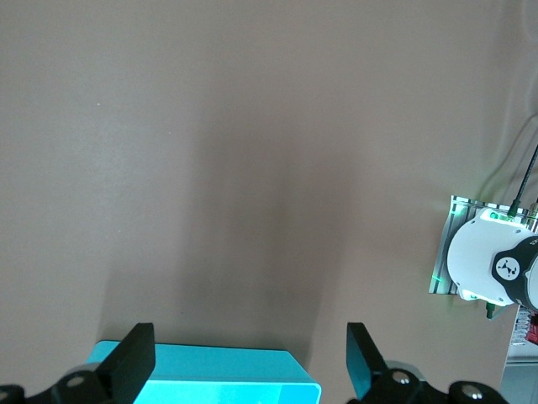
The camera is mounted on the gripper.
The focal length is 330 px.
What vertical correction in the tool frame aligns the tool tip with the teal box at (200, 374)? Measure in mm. Down: 184 millimeters.
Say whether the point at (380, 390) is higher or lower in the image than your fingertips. Lower.
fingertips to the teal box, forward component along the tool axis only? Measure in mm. 248 millimeters.
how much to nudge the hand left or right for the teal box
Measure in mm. Left: 84 millimeters.
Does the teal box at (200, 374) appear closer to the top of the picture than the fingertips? No.
